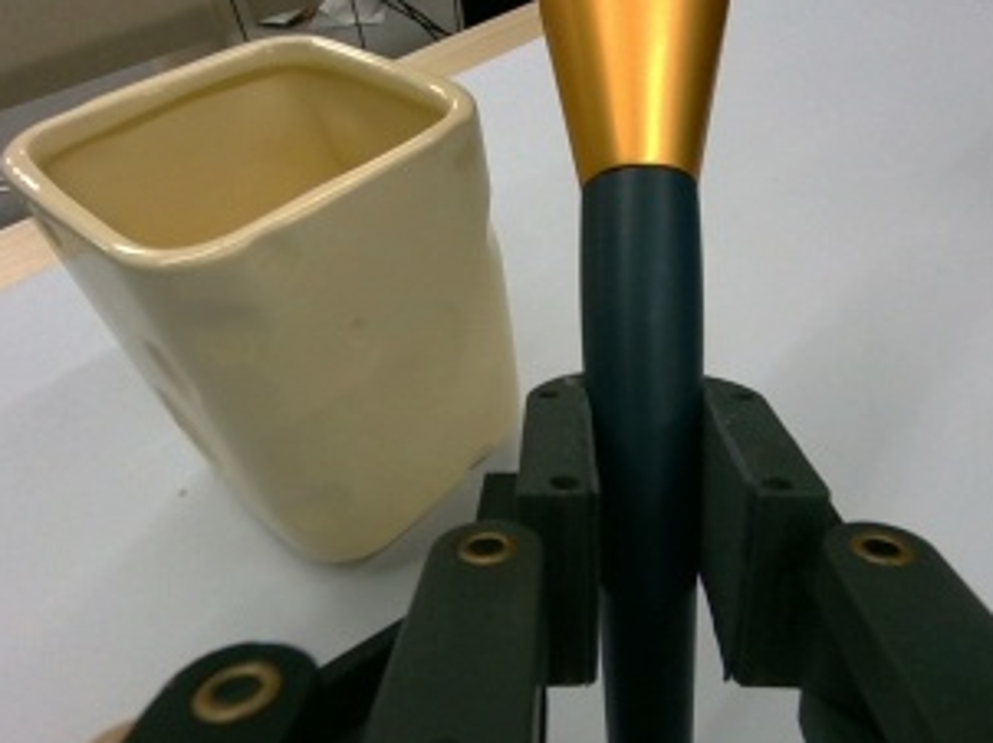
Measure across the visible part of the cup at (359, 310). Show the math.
Physical size ≈ 12.5 cm
Edge pixels: (184, 66), (468, 461)
Apparent size = √((468 - 184)² + (461 - 66)²) = 486 px
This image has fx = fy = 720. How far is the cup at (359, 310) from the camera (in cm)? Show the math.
Depth = focal length × physical size / apparent size = 720 × 12.5 / 486 = 18.5 cm
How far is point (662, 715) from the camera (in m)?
0.100
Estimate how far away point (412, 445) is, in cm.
18.6
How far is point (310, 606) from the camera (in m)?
0.195
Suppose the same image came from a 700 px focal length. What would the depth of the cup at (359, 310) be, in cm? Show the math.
Depth = focal length × physical size / apparent size = 700 × 12.5 / 486 = 18.0 cm
